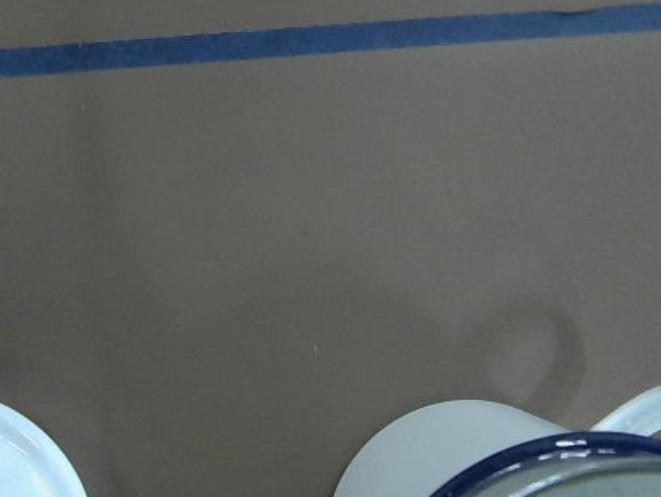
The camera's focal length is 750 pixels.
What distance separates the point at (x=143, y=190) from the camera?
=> 253 mm
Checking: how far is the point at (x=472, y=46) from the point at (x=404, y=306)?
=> 93 mm
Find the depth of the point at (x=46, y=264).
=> 248 mm
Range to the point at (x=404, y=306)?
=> 262 mm
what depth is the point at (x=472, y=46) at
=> 268 mm
